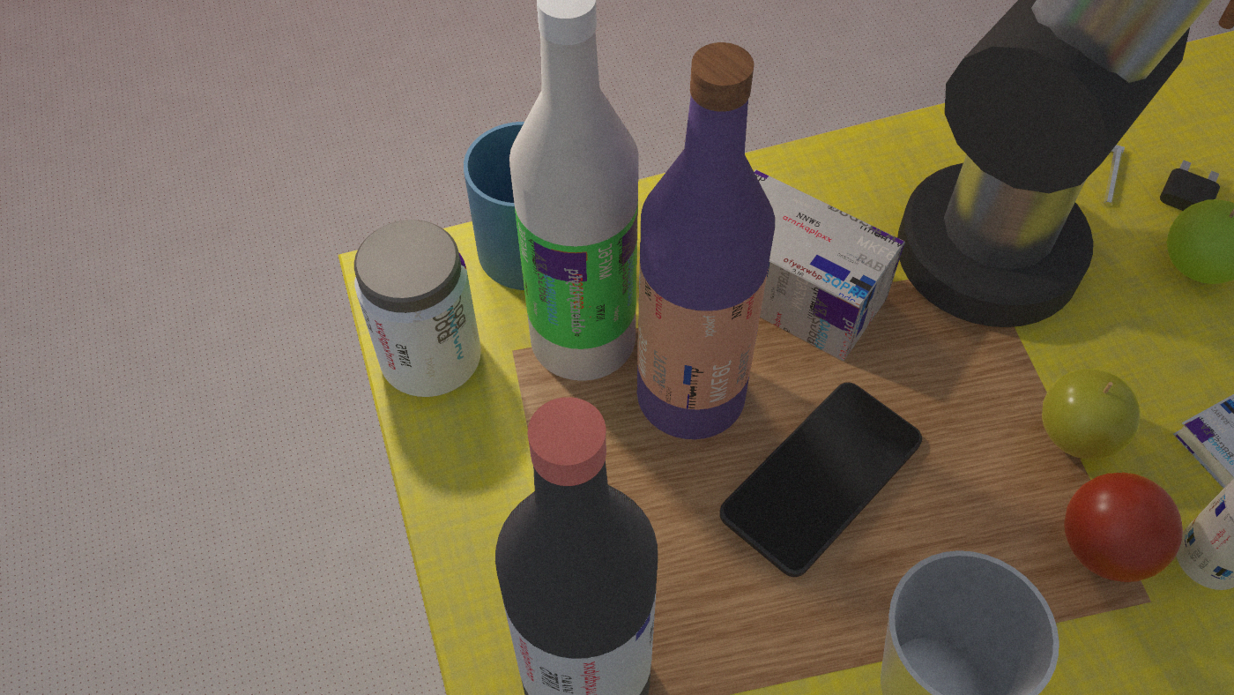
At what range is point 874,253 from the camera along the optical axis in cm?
78.4

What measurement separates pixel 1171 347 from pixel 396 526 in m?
1.077

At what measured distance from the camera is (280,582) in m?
1.551

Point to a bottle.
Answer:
(576, 205)

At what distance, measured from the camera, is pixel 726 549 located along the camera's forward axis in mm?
735

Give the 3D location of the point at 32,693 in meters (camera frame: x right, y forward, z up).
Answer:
(-0.750, 1.468, -0.443)

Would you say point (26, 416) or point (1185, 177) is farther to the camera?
point (26, 416)

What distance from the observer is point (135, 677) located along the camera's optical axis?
4.852ft

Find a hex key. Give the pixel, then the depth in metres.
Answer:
(1113, 175), 0.905 metres

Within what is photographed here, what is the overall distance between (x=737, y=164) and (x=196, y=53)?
1813 millimetres

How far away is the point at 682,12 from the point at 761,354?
4.972 ft

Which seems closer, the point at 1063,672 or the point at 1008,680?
the point at 1008,680

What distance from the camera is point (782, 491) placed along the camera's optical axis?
74.8 cm

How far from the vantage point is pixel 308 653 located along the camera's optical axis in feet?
4.909

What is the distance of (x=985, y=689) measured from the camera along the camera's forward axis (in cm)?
67.4

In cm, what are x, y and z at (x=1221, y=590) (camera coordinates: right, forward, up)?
(37.9, 71.9, -15.2)

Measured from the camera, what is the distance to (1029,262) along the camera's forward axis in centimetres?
81.3

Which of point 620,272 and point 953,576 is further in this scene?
point 620,272

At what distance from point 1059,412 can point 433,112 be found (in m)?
1.511
